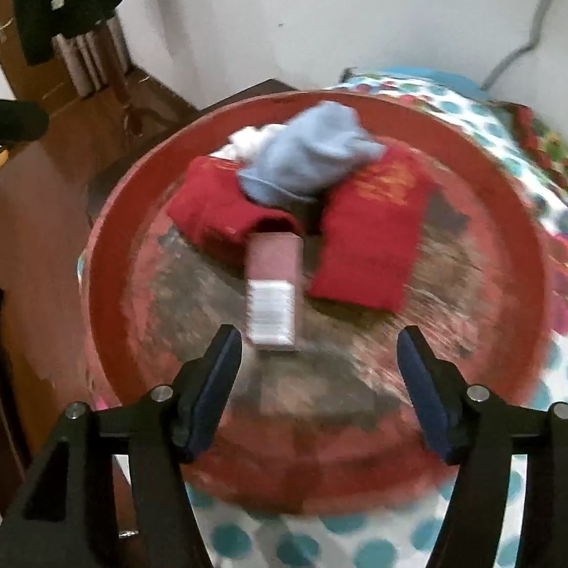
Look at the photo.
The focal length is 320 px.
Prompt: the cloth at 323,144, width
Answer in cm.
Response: 4.4 cm

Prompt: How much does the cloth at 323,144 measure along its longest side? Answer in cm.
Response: 8.0 cm

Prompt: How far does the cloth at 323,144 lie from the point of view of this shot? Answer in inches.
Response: 6.6 in

